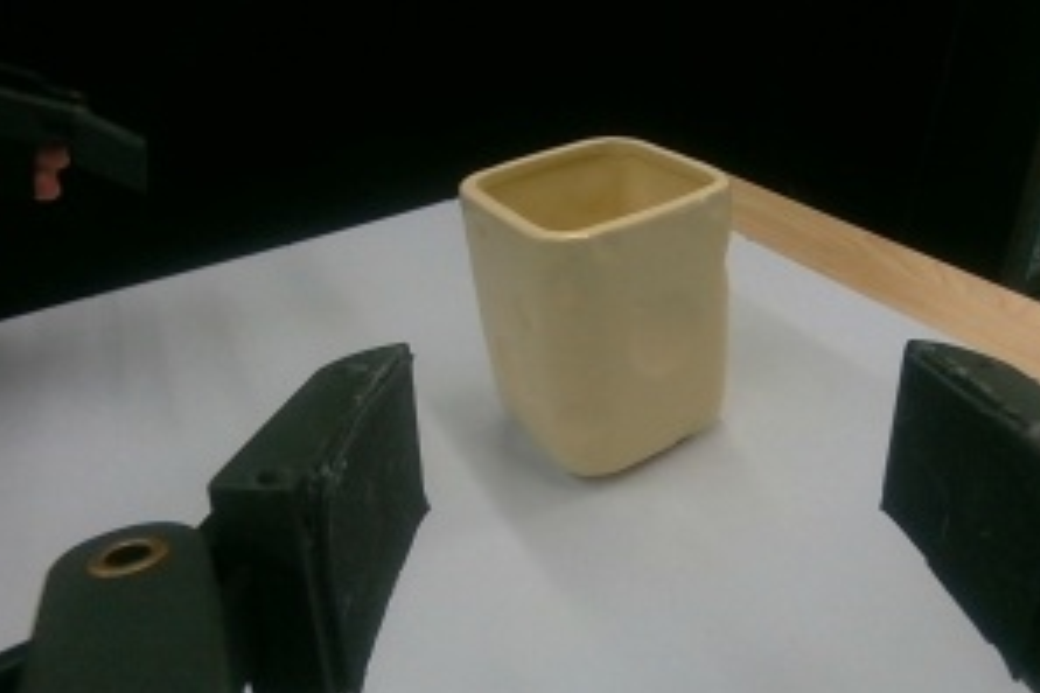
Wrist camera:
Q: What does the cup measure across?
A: 98 millimeters
